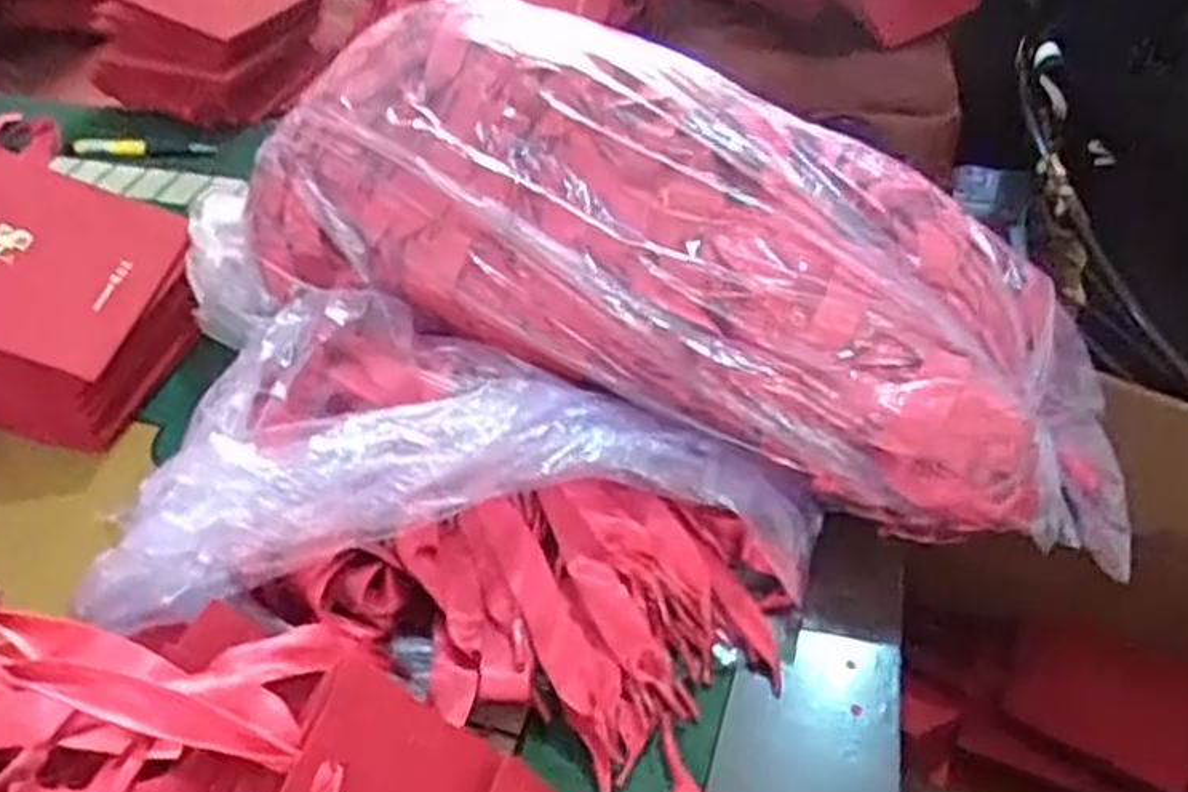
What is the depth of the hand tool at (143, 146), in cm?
83.1
